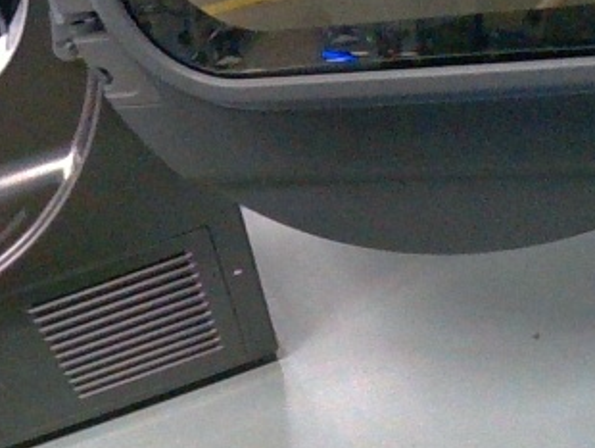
At what distance from the camera does point (139,12) appear?
[A] 43 centimetres [B] 23 centimetres
Answer: [A]
What's the camera depth reading for point (162,295)?
[A] 127 centimetres [B] 68 centimetres [C] 445 centimetres [D] 238 centimetres
Answer: [B]
Between point (334,333) and point (146,231), which is at greater depth?
[A] point (334,333) [B] point (146,231)
Answer: [A]
point (179,68) vs point (66,43), which is further away
[A] point (179,68) [B] point (66,43)
Answer: [B]
Give me the range from the camera to point (196,114).
[A] 48 centimetres [B] 20 centimetres [C] 31 centimetres [D] 13 centimetres
Answer: [A]
Distance from point (66,43) to point (146,231)?
[A] 27 centimetres [B] 17 centimetres
Answer: [B]
